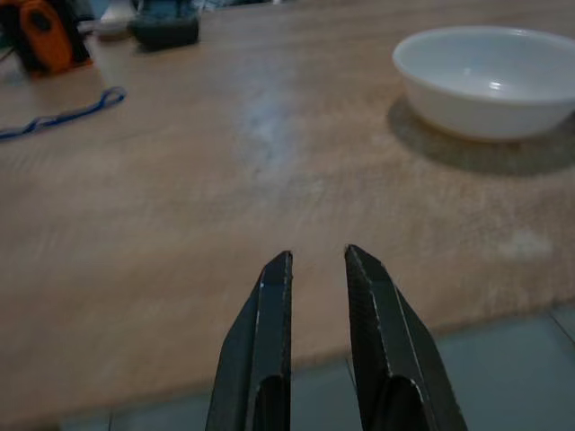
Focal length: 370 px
### What's the camera's distance to the surface at (355, 217)? Tell me briefly.
The surface at (355, 217) is at a depth of 8.3 inches.

### Estimate the distance from the camera to the surface at (358, 115). Use a full sentence.
The z-distance from the camera to the surface at (358, 115) is 12.1 inches.

### Find the depth of the surface at (145, 365). Use a full sentence.
The camera sees the surface at (145, 365) at a depth of 5.9 inches.

### Compare the depth of the surface at (147, 181) and the surface at (448, 237). Which is farther? Use a full sentence.
Out of the surface at (147, 181) and the surface at (448, 237), the one further from the camera is the surface at (147, 181).

### the depth at the surface at (439, 285)? Use a full sentence.
The surface at (439, 285) appears at a camera distance of 6.7 inches.

### If I'm looking through this camera, how far away is the surface at (162, 395)? Use a full sentence.
Measured from the camera, the surface at (162, 395) is 5.5 inches away.

